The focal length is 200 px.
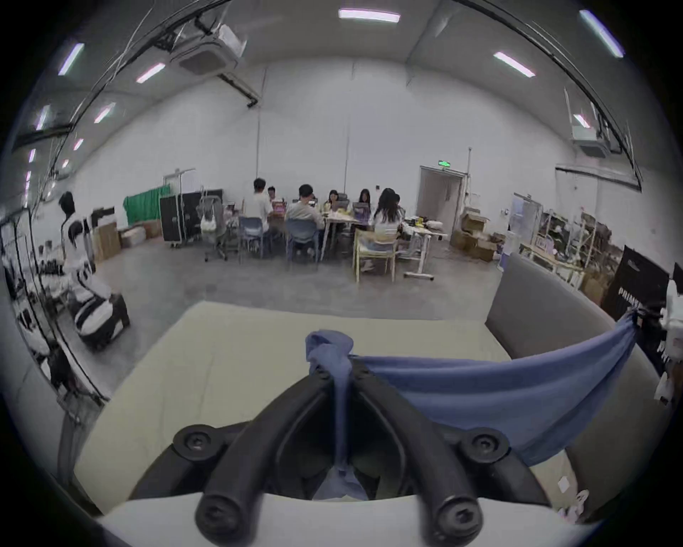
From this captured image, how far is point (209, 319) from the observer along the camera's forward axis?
103.6 centimetres

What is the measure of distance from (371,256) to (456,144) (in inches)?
190.44

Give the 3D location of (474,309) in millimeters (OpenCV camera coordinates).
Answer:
(1726, 451, 2237)

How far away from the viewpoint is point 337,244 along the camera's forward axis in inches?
173.57

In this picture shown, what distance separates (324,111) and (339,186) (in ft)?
7.202

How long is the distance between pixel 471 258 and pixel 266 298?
473.9 cm

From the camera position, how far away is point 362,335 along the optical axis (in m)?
1.034

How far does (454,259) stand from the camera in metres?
4.142

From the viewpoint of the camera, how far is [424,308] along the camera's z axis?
88.04 inches

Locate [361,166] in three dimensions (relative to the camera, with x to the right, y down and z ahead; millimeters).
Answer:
(530, -2863, 4881)

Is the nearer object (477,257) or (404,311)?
(404,311)

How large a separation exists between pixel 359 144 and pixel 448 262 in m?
3.733

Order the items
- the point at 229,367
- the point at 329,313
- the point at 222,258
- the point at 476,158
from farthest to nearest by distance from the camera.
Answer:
1. the point at 476,158
2. the point at 222,258
3. the point at 329,313
4. the point at 229,367

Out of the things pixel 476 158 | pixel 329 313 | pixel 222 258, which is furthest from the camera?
pixel 476 158

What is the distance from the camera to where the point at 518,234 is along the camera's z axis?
318.4 cm

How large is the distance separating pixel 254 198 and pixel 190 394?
112.81 inches

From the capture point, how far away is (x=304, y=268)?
10.122 feet

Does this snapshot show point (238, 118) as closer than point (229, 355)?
No

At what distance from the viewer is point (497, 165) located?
449.1cm

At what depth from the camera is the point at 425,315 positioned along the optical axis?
210.4cm

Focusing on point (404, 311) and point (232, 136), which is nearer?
point (404, 311)

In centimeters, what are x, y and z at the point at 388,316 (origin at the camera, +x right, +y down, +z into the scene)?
(48.9, 44.3, 205.6)

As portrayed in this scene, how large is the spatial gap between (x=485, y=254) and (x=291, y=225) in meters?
4.595
